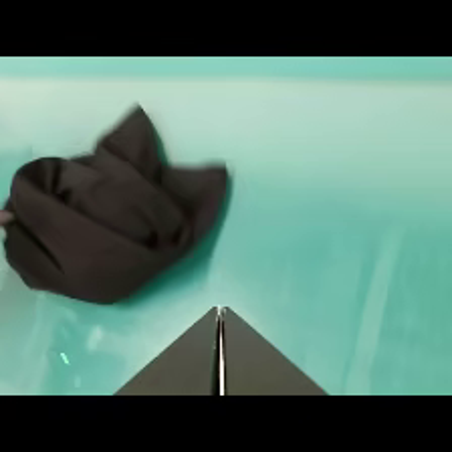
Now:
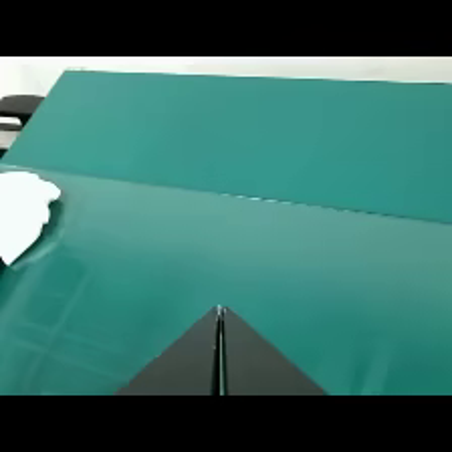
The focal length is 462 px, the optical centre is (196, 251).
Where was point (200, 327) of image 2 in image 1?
on the gripper
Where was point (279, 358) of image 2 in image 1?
on the gripper
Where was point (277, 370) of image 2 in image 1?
on the gripper
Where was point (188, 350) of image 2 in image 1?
on the gripper
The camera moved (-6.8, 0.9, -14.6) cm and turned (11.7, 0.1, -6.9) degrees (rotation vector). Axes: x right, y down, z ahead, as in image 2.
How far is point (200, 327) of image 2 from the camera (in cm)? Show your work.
Same point in image 1: it moves with the camera, so can't triangulate
Depth ~ 14.5 cm
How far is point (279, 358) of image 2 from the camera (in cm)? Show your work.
Same point in image 1: it moves with the camera, so can't triangulate
Depth ~ 11.9 cm
